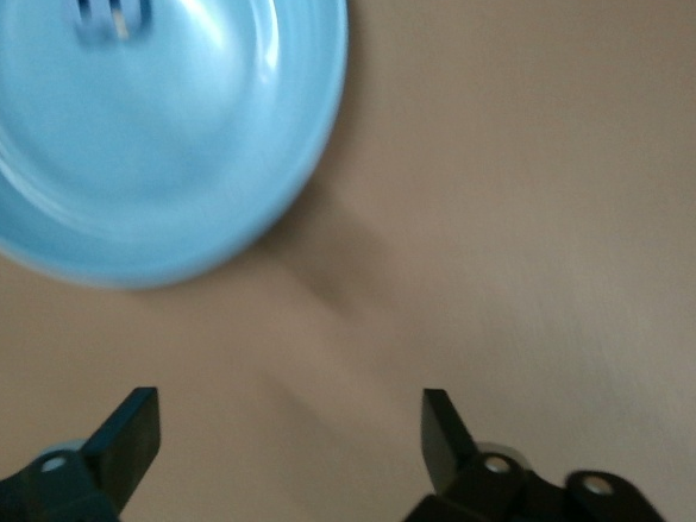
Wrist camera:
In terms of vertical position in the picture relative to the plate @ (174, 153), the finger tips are further down.
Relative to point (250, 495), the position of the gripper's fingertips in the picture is higher.
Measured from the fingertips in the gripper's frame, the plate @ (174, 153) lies 5.4 cm left, 9.7 cm up and 4.8 cm forward.
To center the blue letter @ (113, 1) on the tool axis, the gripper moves 7.7 cm left and 16.1 cm up.
